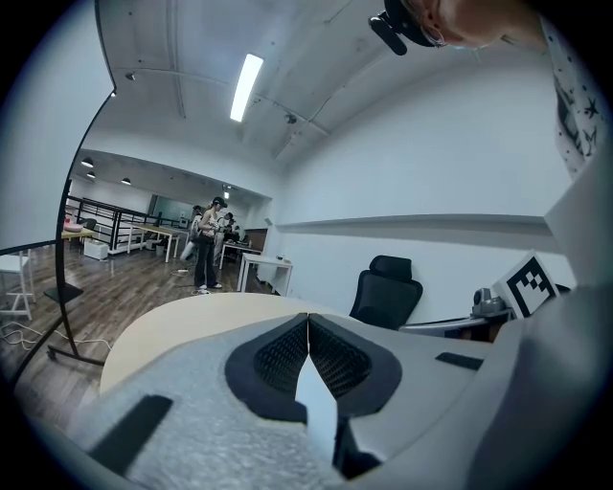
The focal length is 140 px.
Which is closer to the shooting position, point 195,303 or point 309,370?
point 309,370

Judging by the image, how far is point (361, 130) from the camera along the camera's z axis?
59.46 inches

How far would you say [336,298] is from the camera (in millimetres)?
1546

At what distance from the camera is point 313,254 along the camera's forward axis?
209.3 centimetres

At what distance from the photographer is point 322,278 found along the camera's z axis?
1829 millimetres

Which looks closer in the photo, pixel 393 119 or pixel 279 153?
pixel 393 119

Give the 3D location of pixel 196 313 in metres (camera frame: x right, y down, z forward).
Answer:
(-0.429, 0.289, 0.460)

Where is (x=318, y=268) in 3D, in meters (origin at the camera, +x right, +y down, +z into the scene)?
(0.176, 0.378, 1.935)

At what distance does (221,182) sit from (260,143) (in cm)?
132.4

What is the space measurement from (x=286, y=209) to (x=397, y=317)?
2.61 metres

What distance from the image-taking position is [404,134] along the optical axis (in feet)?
3.34

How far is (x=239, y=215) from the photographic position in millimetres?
5104

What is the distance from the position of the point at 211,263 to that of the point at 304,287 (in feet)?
5.71

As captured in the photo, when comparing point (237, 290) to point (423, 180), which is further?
point (237, 290)

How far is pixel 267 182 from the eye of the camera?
11.022 feet

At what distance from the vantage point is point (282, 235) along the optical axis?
3.26 metres

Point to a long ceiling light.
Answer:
(246, 87)

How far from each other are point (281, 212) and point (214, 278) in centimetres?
193.1
